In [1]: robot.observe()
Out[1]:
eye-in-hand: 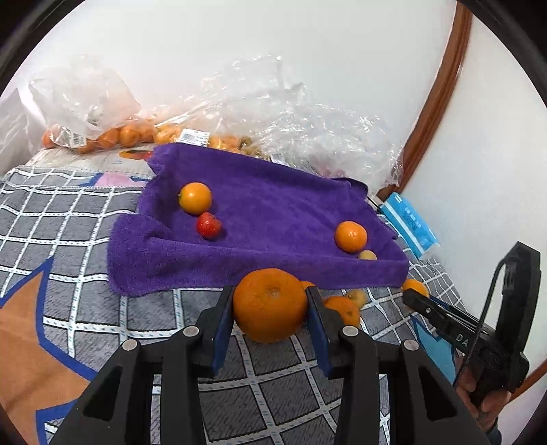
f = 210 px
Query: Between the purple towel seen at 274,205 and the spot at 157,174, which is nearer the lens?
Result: the spot at 157,174
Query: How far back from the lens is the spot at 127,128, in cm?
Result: around 26.3 cm
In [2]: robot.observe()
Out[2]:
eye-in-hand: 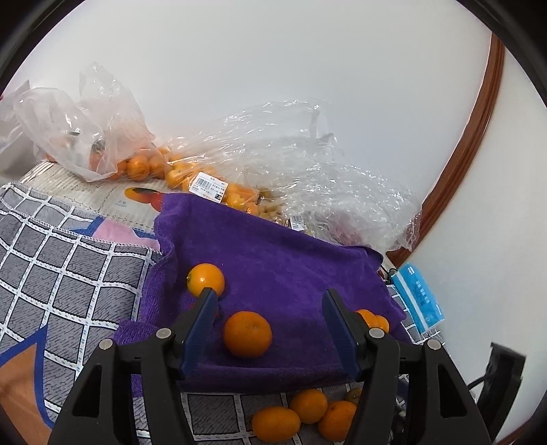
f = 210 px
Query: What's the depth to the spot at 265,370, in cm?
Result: around 12.6 cm
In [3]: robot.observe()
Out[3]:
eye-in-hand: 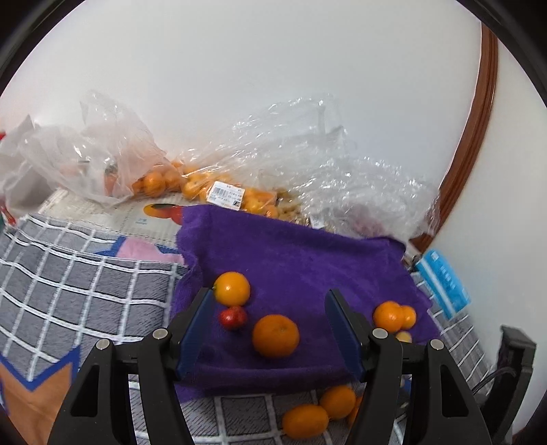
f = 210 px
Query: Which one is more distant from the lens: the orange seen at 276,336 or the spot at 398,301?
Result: the spot at 398,301
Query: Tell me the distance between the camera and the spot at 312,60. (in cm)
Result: around 28.4 cm
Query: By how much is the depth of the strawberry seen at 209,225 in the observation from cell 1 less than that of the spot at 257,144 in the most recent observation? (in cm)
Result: 13.7 cm
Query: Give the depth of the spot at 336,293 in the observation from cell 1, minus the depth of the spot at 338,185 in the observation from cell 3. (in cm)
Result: -13.5 cm
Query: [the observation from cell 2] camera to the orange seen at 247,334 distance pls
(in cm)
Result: around 14.8 cm
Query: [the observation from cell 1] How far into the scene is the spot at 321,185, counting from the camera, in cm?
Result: around 36.9 cm
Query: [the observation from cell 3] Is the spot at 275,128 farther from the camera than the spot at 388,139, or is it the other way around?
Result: the spot at 388,139
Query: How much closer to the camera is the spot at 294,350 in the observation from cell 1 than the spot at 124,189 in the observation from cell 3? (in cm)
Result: 9.3 cm
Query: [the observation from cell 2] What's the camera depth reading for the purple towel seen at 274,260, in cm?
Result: around 28.7 cm
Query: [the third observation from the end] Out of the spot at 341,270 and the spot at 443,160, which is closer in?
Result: the spot at 341,270
